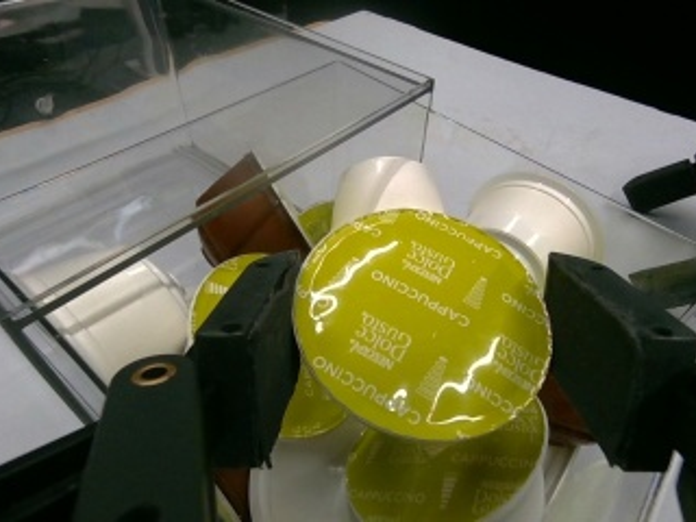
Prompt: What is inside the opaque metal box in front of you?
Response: The box isn't opaque metal; it is clear and see-through, and it holds coffee capsules.

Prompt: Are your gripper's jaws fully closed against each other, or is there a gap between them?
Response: The jaws are open, with a gap between them where a capsule sits.

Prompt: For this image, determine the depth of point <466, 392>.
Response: 85mm.

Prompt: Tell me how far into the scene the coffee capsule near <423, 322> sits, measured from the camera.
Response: 90mm.

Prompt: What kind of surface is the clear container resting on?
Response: It is resting on a plain white or light grey surface.

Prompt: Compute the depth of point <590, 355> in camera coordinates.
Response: 82mm.

